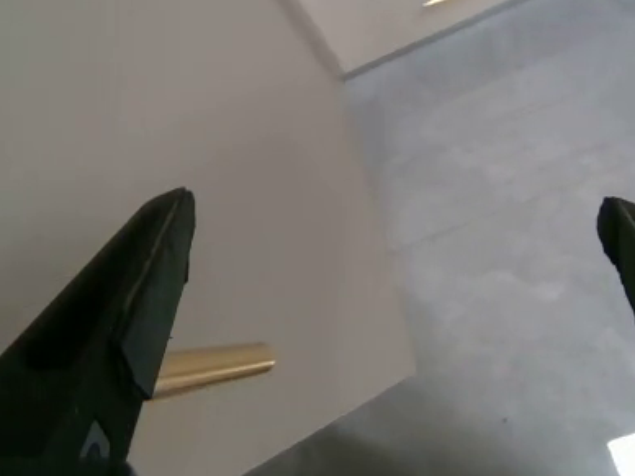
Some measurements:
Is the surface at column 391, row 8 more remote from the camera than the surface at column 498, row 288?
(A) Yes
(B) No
(B) No
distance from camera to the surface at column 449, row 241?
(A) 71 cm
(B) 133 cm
(A) 71 cm
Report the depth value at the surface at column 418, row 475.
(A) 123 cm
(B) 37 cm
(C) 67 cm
(C) 67 cm
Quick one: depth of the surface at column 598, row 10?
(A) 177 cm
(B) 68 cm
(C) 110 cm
(B) 68 cm
